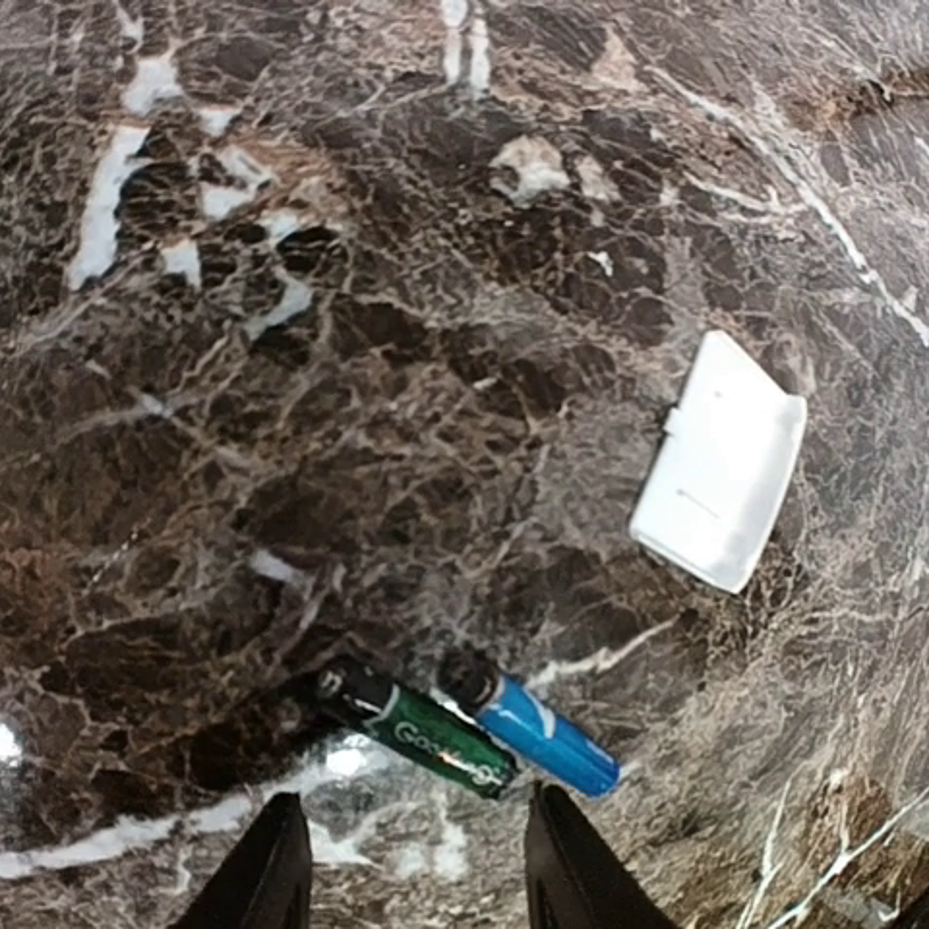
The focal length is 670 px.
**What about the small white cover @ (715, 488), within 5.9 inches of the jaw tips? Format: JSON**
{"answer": true}

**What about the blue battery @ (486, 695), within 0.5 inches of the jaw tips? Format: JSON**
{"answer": false}

